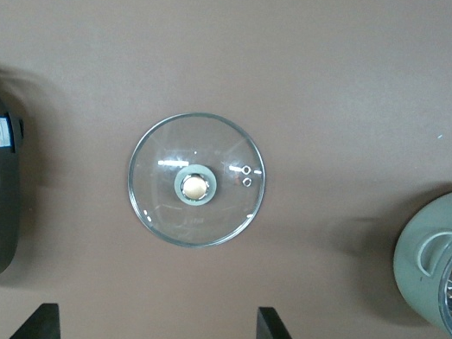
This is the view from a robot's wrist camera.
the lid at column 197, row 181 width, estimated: 24 centimeters
